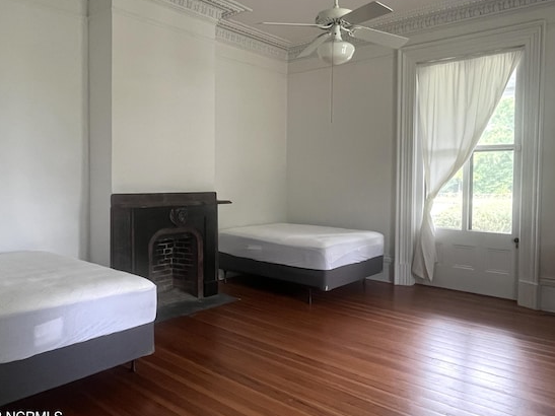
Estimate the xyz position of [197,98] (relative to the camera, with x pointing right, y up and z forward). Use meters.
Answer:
(-0.85, 1.15, 4.60)

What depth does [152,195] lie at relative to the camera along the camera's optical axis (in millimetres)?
4156

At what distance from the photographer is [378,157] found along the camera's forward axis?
537 centimetres

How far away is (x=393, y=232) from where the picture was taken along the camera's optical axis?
530 centimetres

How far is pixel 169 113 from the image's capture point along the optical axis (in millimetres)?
4358

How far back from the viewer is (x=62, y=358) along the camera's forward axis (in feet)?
7.98

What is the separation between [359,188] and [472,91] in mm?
1727

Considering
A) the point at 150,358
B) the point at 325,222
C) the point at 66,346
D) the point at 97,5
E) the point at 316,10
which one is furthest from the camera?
the point at 325,222

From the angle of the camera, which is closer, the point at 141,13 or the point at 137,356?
the point at 137,356

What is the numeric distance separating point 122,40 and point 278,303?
2.93 metres

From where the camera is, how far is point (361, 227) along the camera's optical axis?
18.3ft

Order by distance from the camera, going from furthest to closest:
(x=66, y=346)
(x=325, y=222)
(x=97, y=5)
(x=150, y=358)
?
(x=325, y=222), (x=97, y=5), (x=150, y=358), (x=66, y=346)

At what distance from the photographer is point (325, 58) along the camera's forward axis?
295 cm

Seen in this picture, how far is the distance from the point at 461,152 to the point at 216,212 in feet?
8.99

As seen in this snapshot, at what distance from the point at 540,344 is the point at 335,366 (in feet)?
5.56

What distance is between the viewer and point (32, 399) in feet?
8.55

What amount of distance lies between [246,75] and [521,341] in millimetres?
4225

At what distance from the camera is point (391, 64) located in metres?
5.18

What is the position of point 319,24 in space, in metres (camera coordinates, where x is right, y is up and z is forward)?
(0.28, 1.23, 2.89)

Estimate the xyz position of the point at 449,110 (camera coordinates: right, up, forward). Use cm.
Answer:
(192, 109, 481)

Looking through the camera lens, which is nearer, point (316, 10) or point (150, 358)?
point (150, 358)

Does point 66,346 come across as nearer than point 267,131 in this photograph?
Yes

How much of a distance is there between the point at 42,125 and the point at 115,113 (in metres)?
0.64
